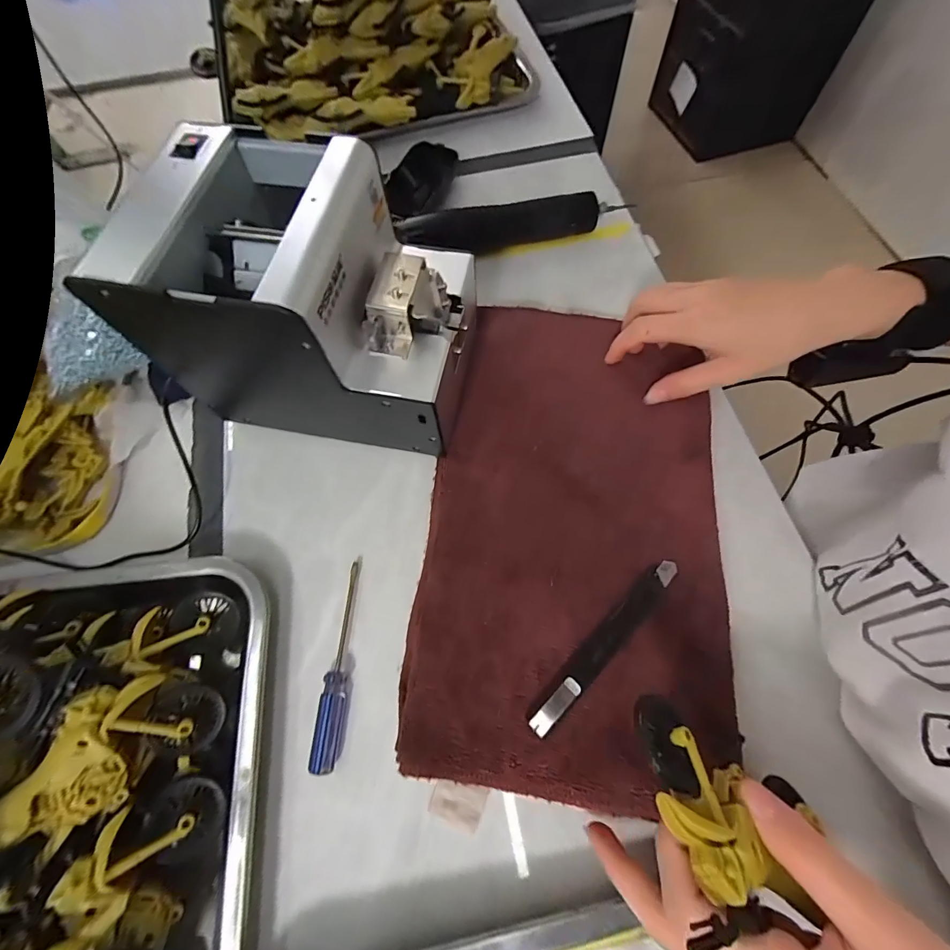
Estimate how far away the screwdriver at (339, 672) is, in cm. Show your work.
Edges: (359, 558), (321, 776)
Actual size across the line of sight: about 14.1 cm
Apparent size = sqrt((359 - 321)^2 + (776 - 558)^2) = 221 px
Focal length: about 410 px
Distance = focal length * actual size / apparent size = 410 * 14.1 / 221 = 26.2 cm
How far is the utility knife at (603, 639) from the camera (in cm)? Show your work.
Edges: (673, 561), (531, 730)
Actual size across the line of sight: about 13.6 cm
Apparent size = sqrt((673 - 531)^2 + (730 - 561)^2) = 221 px
Distance = focal length * actual size / apparent size = 410 * 13.6 / 221 = 25.2 cm
